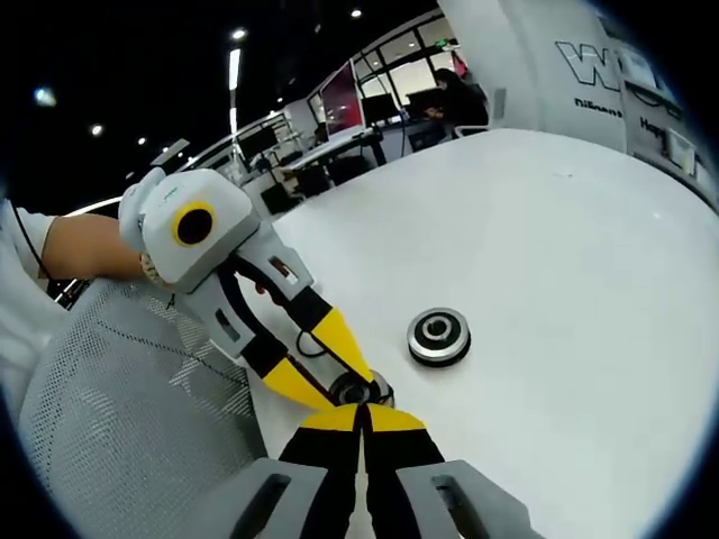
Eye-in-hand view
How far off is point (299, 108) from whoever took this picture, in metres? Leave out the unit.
3.65
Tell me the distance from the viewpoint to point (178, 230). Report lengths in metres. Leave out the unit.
0.10
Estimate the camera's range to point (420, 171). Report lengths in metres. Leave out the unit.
0.47
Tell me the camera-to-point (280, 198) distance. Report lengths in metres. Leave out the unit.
3.09
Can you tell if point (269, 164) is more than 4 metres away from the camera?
No.
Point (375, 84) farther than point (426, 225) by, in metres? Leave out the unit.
2.41
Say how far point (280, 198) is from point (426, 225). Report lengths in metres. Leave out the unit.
3.28
